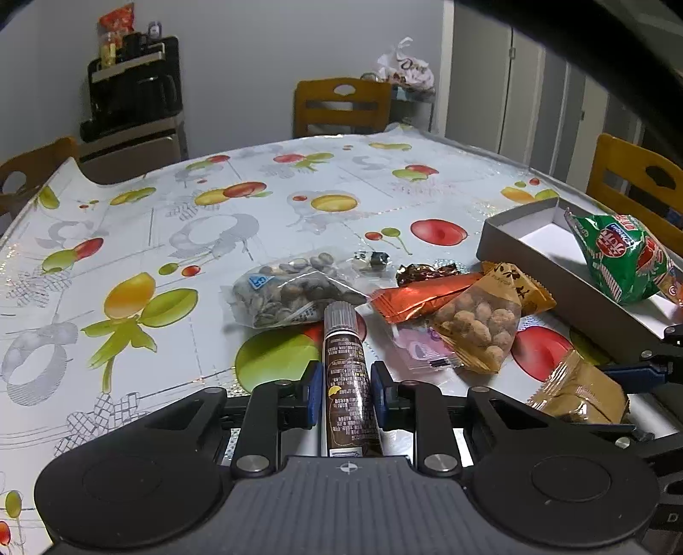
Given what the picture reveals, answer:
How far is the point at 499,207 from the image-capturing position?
1.245 feet

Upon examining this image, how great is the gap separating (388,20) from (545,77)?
135.4 cm

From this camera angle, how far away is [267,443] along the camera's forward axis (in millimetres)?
68

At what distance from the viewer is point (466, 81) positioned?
2.106 m

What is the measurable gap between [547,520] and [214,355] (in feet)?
0.625

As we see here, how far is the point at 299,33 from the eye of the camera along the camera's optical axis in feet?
3.413

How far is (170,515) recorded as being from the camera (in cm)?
4.0

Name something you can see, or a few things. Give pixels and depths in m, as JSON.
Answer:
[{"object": "coated-peanut bag", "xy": [483, 320], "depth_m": 0.177}, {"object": "seed bag", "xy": [290, 290], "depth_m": 0.190}, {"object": "pink packet", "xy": [423, 346], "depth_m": 0.185}, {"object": "orange wrapper", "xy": [423, 295], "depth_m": 0.198}, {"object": "slim brown stick packet", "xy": [347, 367], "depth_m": 0.143}, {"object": "dark candy", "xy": [423, 271], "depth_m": 0.224}]

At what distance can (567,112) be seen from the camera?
6.655ft

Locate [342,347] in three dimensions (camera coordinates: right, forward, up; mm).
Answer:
(-3, 153, -26)

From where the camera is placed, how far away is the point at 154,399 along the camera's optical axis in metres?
0.155

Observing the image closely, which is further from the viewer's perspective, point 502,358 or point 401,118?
point 401,118

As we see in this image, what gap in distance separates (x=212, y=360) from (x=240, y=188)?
0.301m

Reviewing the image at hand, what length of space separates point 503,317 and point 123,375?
0.240 m

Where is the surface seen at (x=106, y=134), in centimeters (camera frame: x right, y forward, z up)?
(-85.2, 77.3, 56.3)

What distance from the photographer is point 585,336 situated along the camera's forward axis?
199 mm

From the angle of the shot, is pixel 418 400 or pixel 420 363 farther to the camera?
pixel 420 363

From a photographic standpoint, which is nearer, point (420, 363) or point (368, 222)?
point (420, 363)
